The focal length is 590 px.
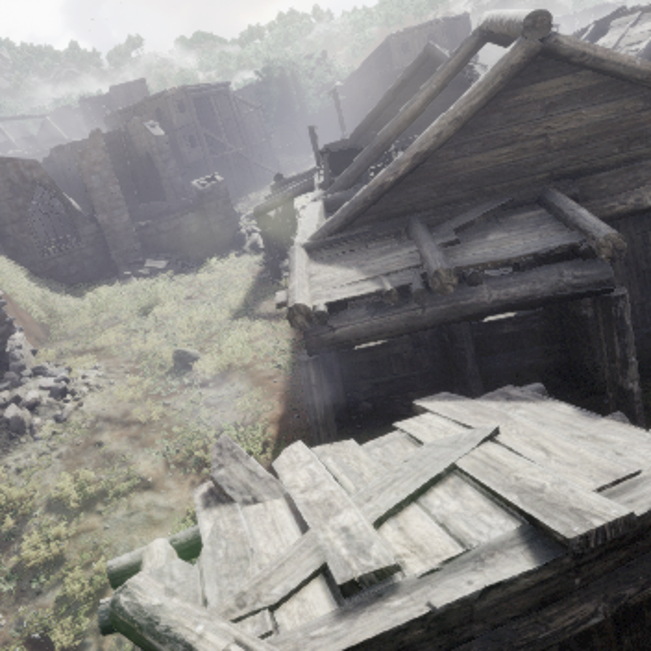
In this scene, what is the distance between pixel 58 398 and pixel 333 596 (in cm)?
1117

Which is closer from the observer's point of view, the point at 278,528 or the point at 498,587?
the point at 498,587

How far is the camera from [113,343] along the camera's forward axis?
1664 centimetres

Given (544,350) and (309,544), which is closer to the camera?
(309,544)

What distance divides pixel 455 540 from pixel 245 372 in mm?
9792

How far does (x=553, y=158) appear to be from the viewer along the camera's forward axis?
1060 centimetres

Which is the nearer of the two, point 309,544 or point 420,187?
point 309,544

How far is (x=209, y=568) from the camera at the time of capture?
5.40 meters

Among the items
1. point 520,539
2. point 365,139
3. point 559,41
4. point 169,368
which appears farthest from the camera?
point 365,139

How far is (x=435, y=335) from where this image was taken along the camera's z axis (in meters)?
11.5

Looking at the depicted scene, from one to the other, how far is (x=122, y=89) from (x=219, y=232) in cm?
4051

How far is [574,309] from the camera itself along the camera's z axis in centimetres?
1105

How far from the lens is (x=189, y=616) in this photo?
161 inches

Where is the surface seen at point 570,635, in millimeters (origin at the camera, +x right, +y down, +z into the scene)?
(1737, 2229, 4675)

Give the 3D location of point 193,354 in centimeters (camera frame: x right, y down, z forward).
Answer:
(-344, 72, 1497)

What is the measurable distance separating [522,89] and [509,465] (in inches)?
279

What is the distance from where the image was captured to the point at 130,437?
1271 cm

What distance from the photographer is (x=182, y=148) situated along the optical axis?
44.9 m

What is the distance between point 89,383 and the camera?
14.2 meters

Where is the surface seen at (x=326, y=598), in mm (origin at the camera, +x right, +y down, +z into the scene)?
(-19, 2010, 4532)

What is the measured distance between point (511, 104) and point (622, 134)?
6.27 feet

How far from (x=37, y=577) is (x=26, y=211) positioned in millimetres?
17959

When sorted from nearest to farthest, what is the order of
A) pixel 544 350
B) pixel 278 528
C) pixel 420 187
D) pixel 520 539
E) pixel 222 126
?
pixel 520 539 < pixel 278 528 < pixel 420 187 < pixel 544 350 < pixel 222 126
